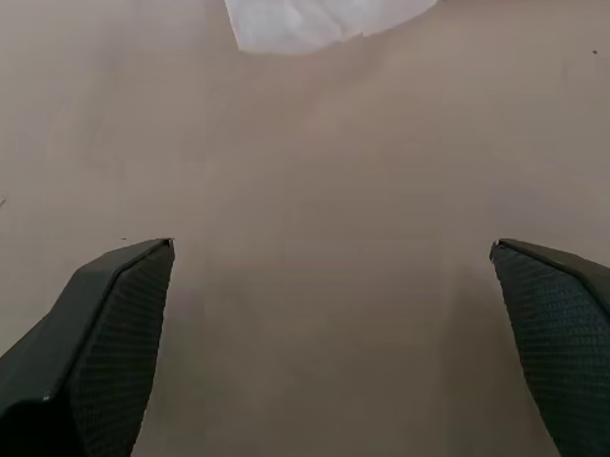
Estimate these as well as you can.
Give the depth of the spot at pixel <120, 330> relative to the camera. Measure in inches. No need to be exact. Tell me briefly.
Measured from the camera, the spot at pixel <120, 330> is 3 inches away.
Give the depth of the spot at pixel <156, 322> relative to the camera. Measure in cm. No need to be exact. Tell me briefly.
The spot at pixel <156, 322> is at a depth of 9 centimeters.
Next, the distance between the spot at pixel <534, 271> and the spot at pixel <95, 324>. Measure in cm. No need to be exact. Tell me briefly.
The distance from the spot at pixel <534, 271> to the spot at pixel <95, 324> is 7 centimeters.
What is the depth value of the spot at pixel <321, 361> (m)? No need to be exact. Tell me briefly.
The spot at pixel <321, 361> is at a depth of 0.10 meters.
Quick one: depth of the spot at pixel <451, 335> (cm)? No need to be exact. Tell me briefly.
The z-distance from the camera to the spot at pixel <451, 335> is 10 centimeters.
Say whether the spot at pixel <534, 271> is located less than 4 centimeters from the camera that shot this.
Nope
